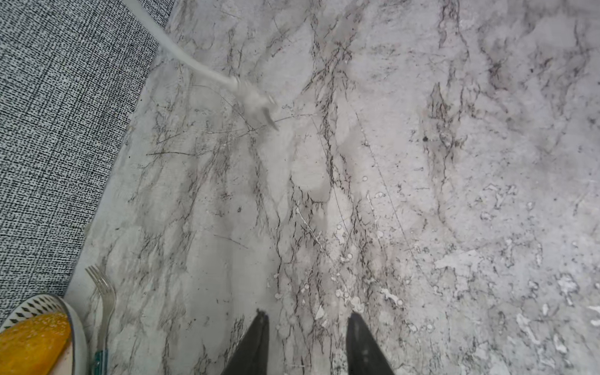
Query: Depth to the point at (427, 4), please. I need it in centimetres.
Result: 28.7 cm
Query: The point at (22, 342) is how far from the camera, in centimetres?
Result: 29.8 cm
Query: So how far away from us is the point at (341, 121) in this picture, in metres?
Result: 0.288 m
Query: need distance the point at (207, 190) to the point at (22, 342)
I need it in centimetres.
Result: 25.7 cm
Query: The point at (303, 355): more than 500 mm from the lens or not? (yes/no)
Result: no
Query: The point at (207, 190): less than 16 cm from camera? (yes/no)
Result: no
